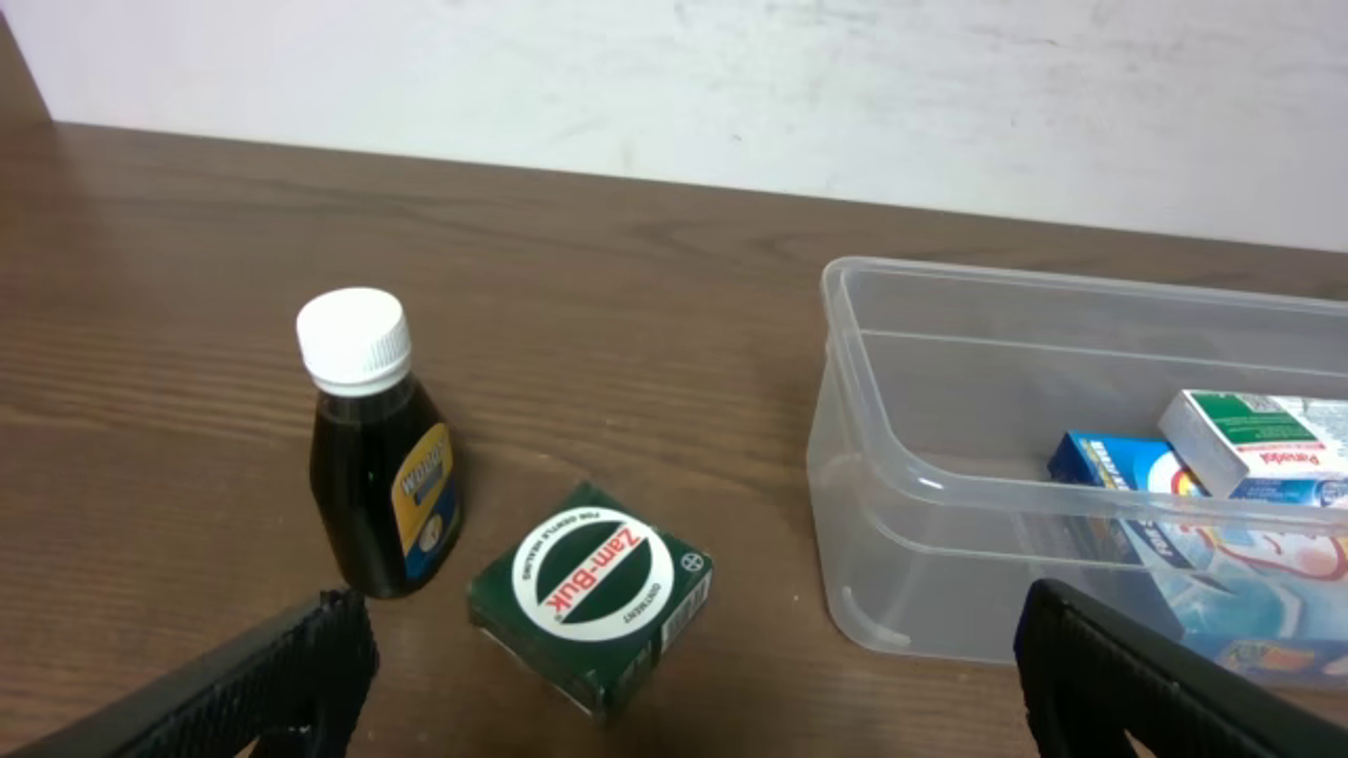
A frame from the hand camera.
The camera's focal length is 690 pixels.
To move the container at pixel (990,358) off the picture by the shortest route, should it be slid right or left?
Right

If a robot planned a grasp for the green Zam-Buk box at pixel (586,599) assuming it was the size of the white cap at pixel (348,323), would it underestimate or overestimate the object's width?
Underestimate

